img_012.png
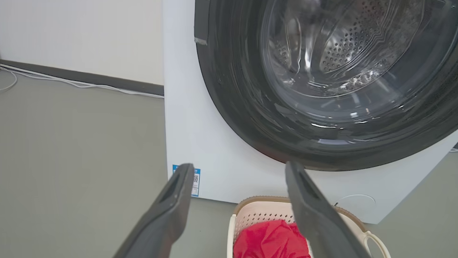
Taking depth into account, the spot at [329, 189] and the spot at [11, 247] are seventy-two centimetres apart.
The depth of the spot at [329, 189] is fifty-five centimetres.
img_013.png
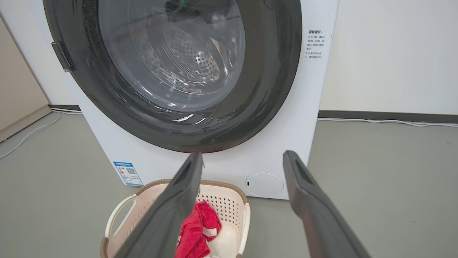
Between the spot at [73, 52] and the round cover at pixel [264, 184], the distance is fifty-six centimetres.
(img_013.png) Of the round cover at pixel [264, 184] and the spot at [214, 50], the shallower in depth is the spot at [214, 50].
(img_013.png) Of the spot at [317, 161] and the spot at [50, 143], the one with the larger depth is the spot at [50, 143].
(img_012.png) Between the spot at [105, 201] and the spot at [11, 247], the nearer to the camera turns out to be the spot at [11, 247].
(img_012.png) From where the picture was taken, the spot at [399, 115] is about forty-three centimetres away.
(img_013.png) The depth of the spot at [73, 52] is forty-four centimetres.
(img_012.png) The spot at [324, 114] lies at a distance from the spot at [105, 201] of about fifty-seven centimetres.
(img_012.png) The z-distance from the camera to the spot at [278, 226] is fifty-one centimetres.
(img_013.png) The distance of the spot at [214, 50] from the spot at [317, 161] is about fifty-six centimetres.
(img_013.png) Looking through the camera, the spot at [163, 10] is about forty-two centimetres away.
